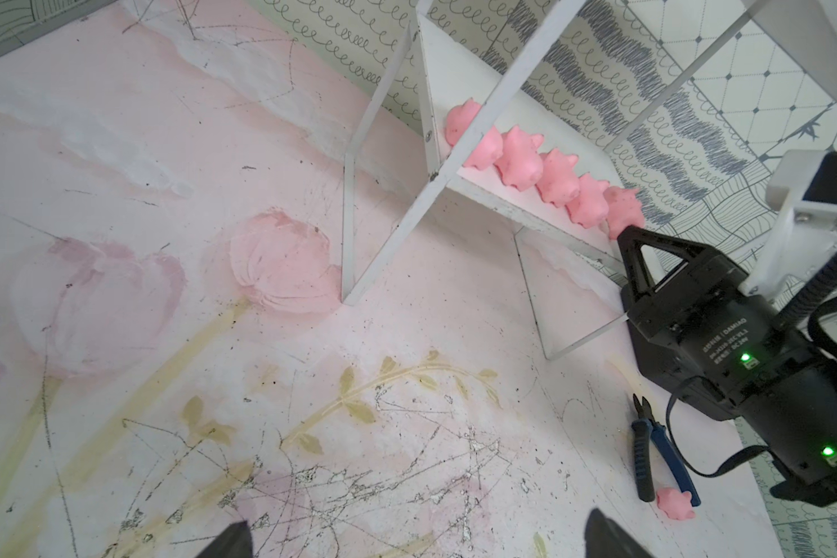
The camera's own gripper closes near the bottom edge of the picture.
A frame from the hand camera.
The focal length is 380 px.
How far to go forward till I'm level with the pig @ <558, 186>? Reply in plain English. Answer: Close to 24.6 centimeters.
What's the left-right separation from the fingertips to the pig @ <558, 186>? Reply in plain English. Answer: Around 10.6 centimeters to the right.
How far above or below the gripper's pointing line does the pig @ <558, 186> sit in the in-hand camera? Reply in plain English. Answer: Estimate: 4.8 centimeters up.
